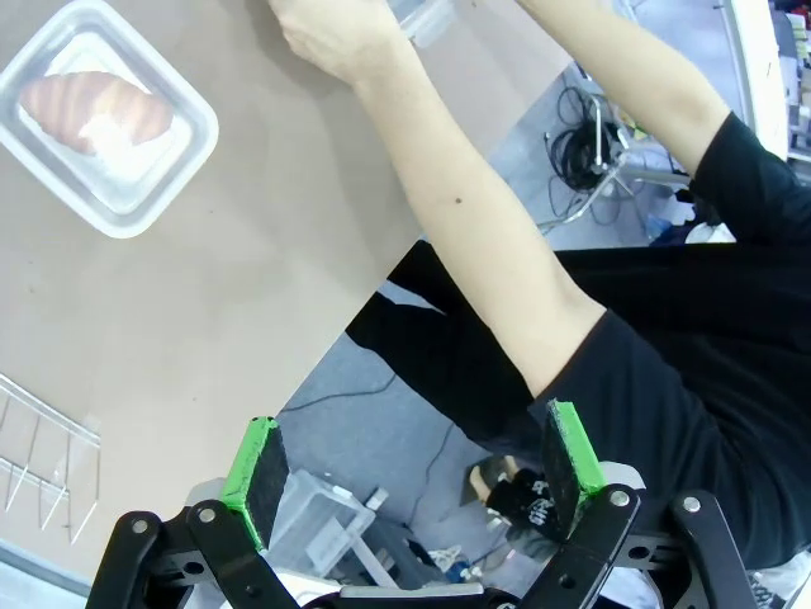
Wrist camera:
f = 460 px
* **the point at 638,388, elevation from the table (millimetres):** 312
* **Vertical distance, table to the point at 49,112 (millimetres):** 31
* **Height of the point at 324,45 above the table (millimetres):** 101
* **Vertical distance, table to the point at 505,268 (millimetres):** 206
